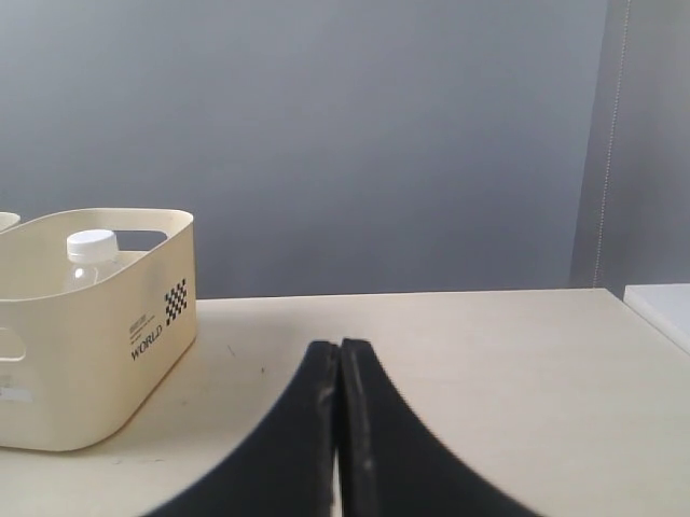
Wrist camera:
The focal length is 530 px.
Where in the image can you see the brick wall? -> not found
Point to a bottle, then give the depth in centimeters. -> 88,255, 46.4 centimeters
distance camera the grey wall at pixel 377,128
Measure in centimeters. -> 96.6
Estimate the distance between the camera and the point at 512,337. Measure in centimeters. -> 60.8
